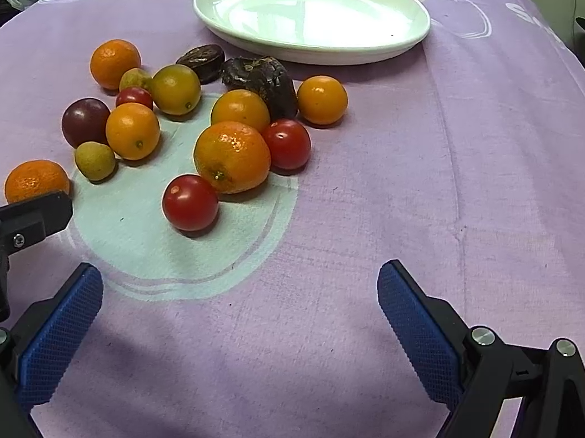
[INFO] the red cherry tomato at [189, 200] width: 3 centimetres.
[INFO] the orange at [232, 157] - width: 4 centimetres.
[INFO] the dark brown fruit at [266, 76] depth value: 22 centimetres.
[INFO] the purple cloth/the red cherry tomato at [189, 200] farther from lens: The red cherry tomato.
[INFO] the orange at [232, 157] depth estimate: 18 centimetres.
